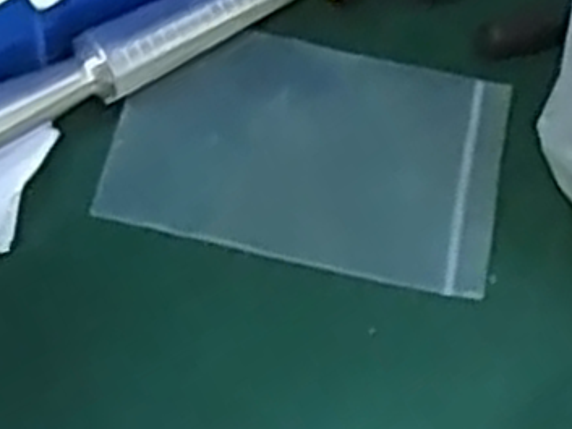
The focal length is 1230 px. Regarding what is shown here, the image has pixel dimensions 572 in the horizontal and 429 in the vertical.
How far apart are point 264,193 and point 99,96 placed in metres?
0.059

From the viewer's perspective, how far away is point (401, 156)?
39.6 cm

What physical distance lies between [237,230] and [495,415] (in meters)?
0.096

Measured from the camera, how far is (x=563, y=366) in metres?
0.368

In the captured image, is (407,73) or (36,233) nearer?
(36,233)

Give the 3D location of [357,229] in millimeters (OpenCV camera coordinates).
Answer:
(22, 5, 384)

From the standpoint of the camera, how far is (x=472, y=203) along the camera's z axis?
1.270ft

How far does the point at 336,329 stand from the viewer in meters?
0.368

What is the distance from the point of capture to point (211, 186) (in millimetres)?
387

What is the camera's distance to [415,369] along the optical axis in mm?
365

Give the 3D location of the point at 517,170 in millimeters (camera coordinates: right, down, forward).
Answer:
(75, -14, 397)

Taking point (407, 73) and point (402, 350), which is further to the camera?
point (407, 73)

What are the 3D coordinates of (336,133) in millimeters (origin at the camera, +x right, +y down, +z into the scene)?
(16, -26, 400)

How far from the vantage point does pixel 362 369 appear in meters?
0.363

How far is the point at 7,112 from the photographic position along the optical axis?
0.365 meters

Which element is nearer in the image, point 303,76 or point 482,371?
point 482,371

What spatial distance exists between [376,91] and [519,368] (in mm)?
104

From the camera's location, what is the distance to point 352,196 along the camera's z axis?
390 mm

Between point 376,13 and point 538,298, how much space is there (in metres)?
0.119

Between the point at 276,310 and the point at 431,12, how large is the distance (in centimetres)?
13.0

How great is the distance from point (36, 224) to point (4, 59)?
53 millimetres
